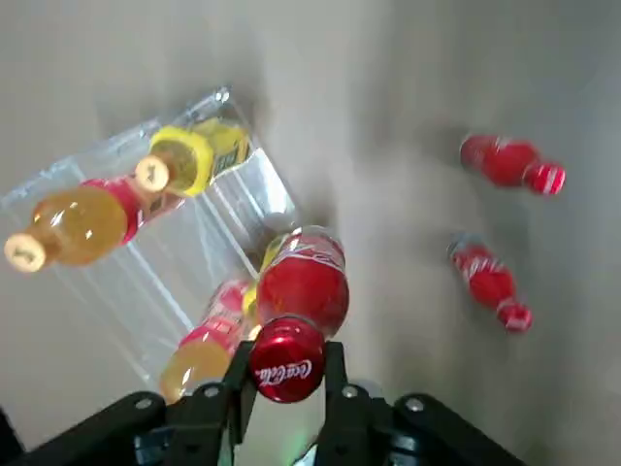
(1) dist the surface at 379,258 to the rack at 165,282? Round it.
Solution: approximately 34 cm
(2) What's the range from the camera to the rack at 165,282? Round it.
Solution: approximately 61 cm
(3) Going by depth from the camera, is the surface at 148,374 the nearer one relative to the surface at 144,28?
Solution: no
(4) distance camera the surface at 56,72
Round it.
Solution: approximately 51 cm
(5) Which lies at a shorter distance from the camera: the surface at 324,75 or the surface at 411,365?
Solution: the surface at 324,75
